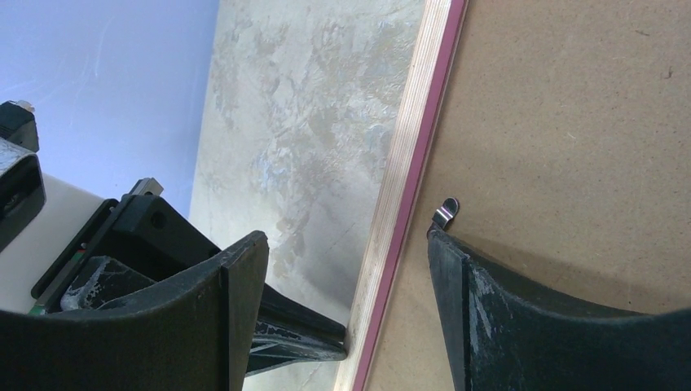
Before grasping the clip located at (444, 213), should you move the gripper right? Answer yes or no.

yes

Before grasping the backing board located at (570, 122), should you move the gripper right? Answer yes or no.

yes

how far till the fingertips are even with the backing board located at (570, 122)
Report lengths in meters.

around 0.015 meters

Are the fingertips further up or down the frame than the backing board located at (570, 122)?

down

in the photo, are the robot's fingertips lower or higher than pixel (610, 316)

higher

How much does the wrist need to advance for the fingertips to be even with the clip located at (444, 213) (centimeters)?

around 1.3 centimeters

